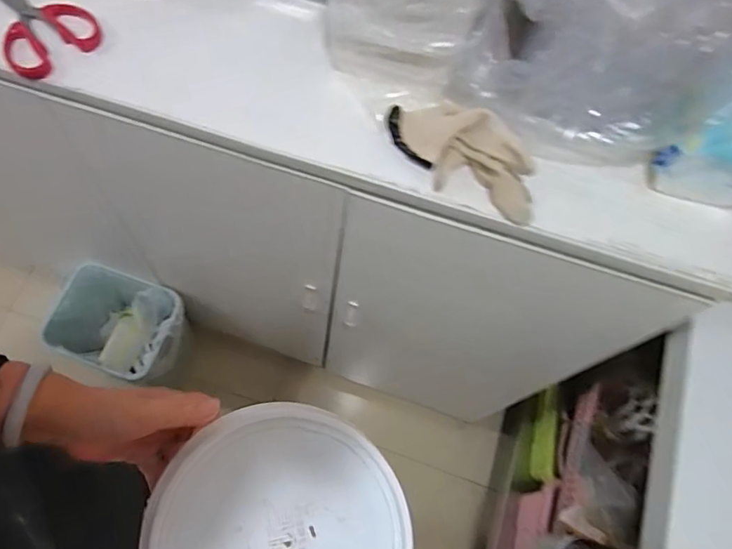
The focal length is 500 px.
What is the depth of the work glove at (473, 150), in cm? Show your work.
Edge pixels: (387, 112), (530, 176)
Physical size ≈ 15.2 cm
Apparent size = √((530 − 387)² + (176 − 112)²) = 157 px
Depth = focal length × physical size / apparent size = 500 × 15.2 / 157 = 48.4 cm
